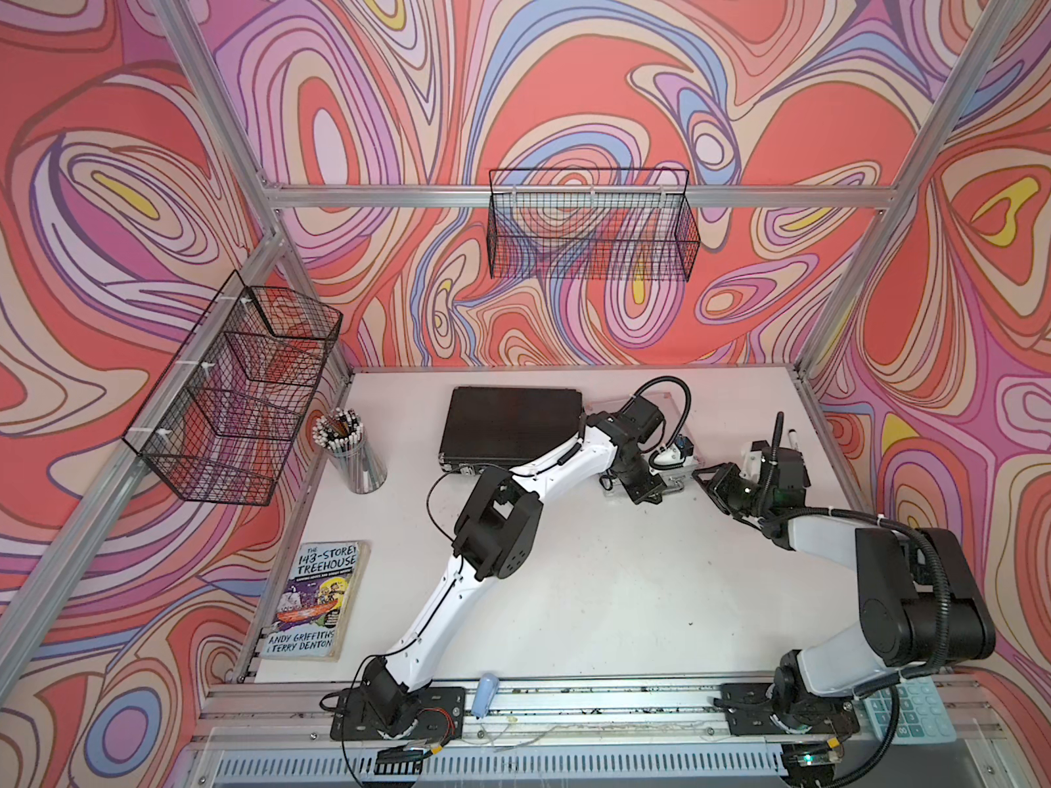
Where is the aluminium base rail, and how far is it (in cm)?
(749, 723), 73.5 cm
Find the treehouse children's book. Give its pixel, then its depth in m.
(322, 593), 0.839 m
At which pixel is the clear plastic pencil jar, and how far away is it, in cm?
(339, 429), 91.1 cm
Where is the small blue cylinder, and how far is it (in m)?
(487, 685), 0.741 m
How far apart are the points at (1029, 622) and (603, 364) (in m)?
0.90
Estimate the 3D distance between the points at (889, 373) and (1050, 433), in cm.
32.3
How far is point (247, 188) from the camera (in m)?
0.87
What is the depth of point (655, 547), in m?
0.93
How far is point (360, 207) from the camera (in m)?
0.94
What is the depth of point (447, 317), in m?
1.14
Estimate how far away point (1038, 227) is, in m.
0.66
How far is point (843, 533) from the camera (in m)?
0.57
